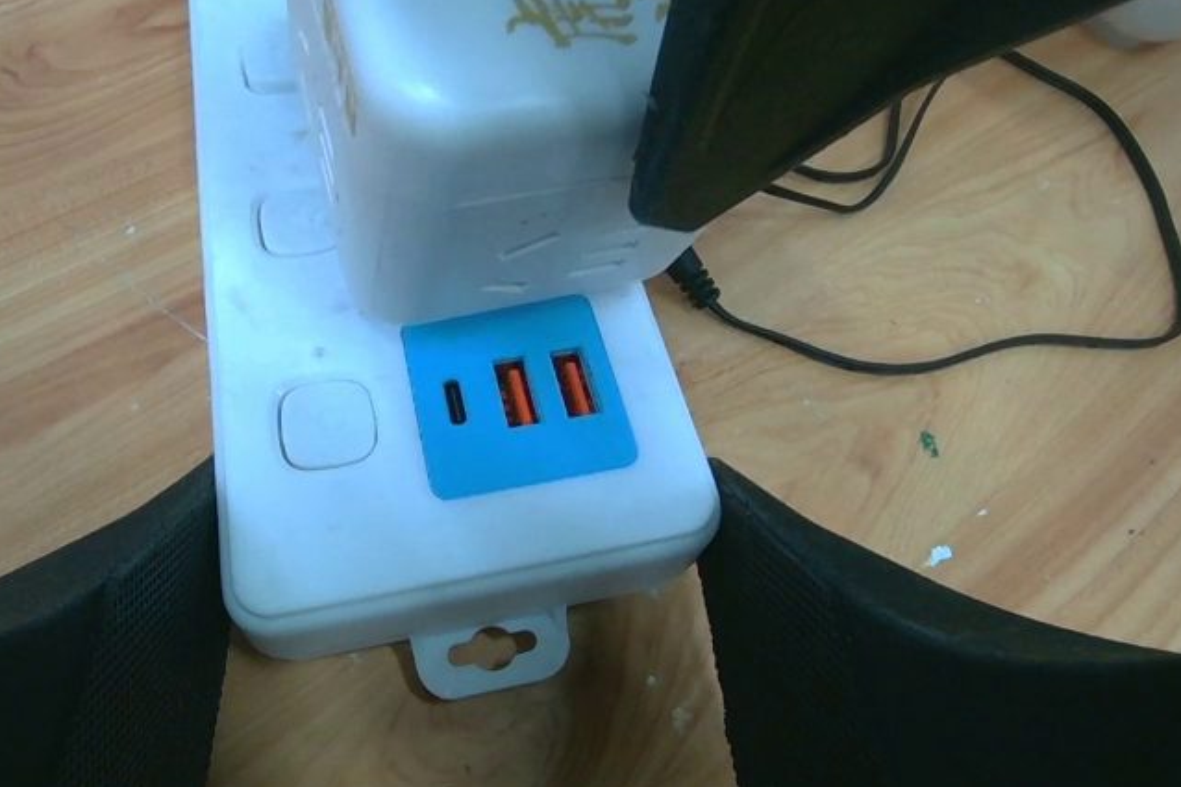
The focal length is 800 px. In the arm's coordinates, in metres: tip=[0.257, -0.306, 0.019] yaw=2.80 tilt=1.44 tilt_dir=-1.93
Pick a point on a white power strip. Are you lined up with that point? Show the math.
White power strip: at (465, 554)
Going straight down, the gripper lands at: (482, 474)
Offset right in the image ≈ -0.003 m
Offset up in the image ≈ -0.023 m
Image right, in the arm's axes = (cos(yaw), sin(yaw)) = (cos(2.80), sin(2.80)) = (-0.942, 0.335)
Image up, in the arm's axes = (-sin(yaw), cos(yaw)) = (-0.335, -0.942)
Move = offset right × image right + offset up × image up = -0.003 × (-0.942, 0.335) + (-0.023) × (-0.335, -0.942) = (0.011, 0.021) m
Goal = tip + move = (0.257, -0.306) + (0.011, 0.021) = (0.268, -0.285) m
Length of the move = √(0.011² + 0.021²) = 0.024 m
Lined up (within 0.02 m)? 0.024 ≥ 0.02, so no
